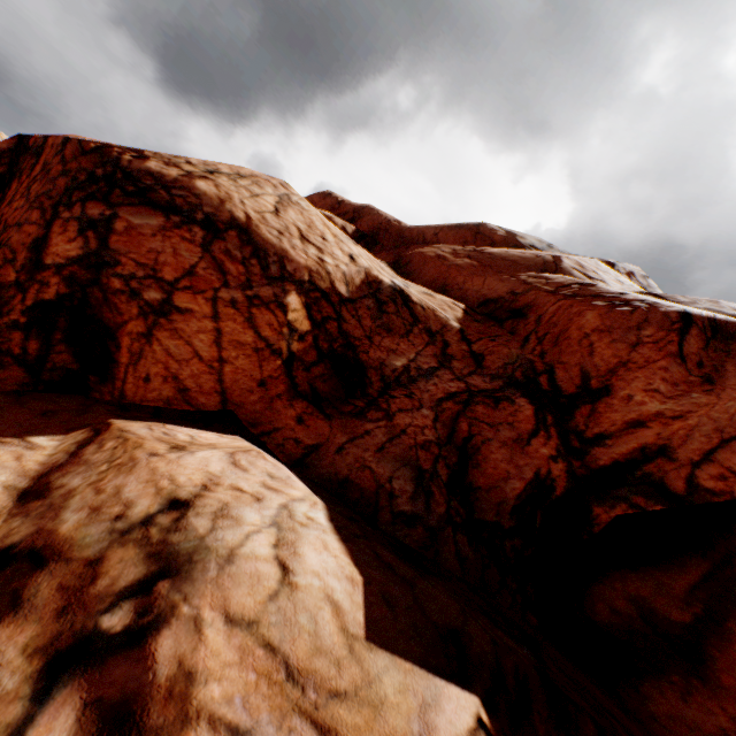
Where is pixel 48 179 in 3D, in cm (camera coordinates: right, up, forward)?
(-666, 393, 768)

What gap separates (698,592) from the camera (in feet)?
26.4

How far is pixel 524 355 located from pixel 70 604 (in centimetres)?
982

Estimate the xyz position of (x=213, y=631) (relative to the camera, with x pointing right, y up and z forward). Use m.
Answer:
(-1.41, -2.41, 3.35)

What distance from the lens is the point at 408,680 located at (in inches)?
148

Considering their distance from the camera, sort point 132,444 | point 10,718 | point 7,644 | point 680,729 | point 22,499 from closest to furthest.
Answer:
point 10,718
point 7,644
point 22,499
point 132,444
point 680,729

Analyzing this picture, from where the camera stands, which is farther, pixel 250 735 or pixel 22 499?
pixel 22 499

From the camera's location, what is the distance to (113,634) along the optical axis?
3217mm

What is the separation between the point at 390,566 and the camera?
4.83 meters

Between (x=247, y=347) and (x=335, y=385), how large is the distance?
246 centimetres

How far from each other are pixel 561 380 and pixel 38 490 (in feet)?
33.4

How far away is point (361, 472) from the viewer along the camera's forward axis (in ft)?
26.1

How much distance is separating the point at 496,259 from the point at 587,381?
8489 mm

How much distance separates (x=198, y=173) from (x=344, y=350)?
18.0ft

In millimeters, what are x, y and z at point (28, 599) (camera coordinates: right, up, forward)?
(-3153, -2150, 3414)

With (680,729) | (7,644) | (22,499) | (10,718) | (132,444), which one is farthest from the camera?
(680,729)

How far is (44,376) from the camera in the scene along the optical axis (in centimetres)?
709

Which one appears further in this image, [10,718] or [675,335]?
[675,335]

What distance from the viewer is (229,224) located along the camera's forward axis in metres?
8.18

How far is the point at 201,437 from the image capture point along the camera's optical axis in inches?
264

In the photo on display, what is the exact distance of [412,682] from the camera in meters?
3.76

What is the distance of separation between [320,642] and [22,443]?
5.42 meters

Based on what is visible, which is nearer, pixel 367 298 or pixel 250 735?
pixel 250 735
